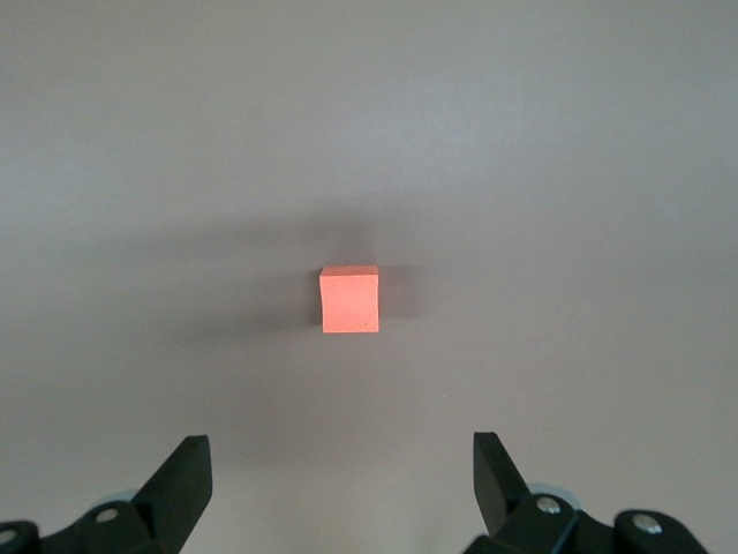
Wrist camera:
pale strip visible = No.
